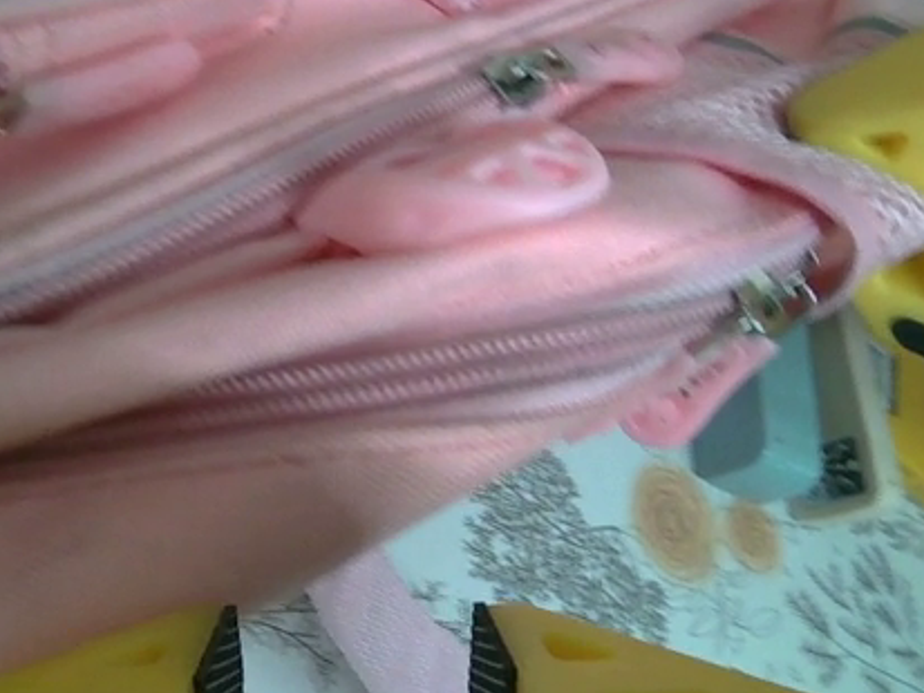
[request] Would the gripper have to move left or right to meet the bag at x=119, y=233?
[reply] Left
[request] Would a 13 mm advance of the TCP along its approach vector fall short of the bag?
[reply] Yes
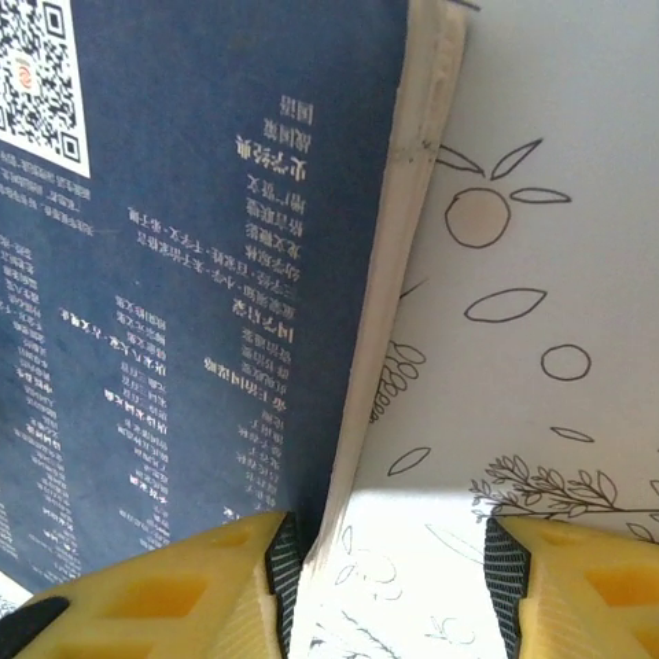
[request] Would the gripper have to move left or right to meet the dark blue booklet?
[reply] Left
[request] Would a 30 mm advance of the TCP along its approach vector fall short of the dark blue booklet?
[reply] No
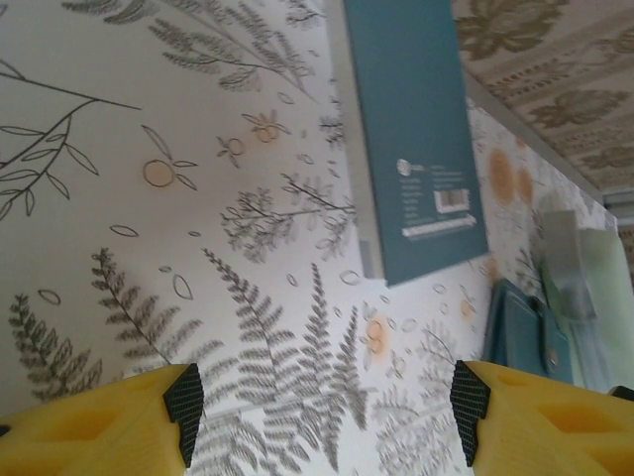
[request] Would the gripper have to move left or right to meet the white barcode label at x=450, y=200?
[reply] Right
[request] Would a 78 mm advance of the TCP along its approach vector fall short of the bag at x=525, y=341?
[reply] Yes
